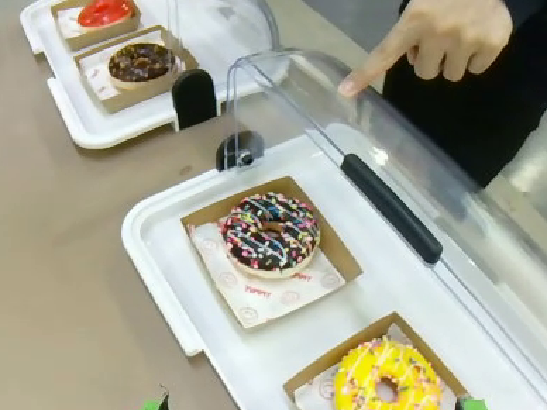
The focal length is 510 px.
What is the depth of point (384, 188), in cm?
31.8
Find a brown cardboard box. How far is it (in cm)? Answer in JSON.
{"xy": [375, 330], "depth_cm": 45.5}
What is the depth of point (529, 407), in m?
0.45
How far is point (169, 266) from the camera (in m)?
0.50
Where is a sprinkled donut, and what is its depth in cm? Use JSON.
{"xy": [271, 231], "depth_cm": 50.2}
